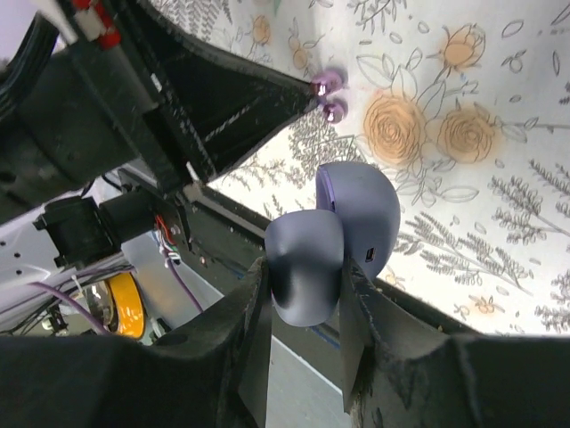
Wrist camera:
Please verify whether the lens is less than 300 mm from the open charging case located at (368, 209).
yes

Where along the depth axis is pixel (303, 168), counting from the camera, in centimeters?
Pixel (303, 168) sits about 28.2 cm away.

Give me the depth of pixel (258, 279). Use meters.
Depth: 0.116 m.

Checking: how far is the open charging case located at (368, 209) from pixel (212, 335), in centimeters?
7.3 cm

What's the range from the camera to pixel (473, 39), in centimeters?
16.0 cm or so.

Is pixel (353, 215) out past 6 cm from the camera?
yes

